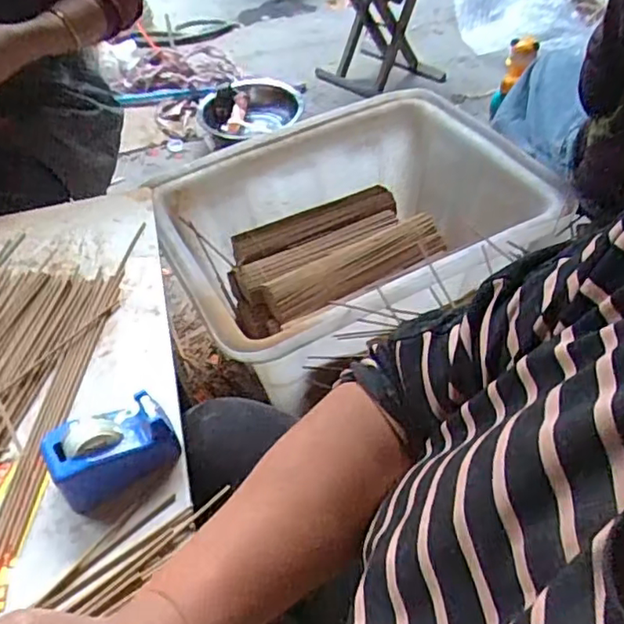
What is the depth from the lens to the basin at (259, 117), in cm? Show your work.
Opposite edges: (198, 122), (300, 93)
Actual span parallel to the image plane ~ 28.8 cm
Span in pixels = sqrt((300 - 198)**2 + (122 - 93)**2) = 106 px
Focal length ~ 620 px
Distance from the camera = focal length * actual span / span in pixels = 620 * 28.8 / 106 = 168.5 cm
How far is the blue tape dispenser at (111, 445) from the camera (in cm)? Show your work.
Opposite edges: (51, 481), (166, 414)
Actual span parallel to the image plane ~ 11.0 cm
Span in pixels = sqrt((166 - 51)**2 + (481 - 414)**2) = 133 px
Distance from the camera = focal length * actual span / span in pixels = 620 * 11.0 / 133 = 51.3 cm
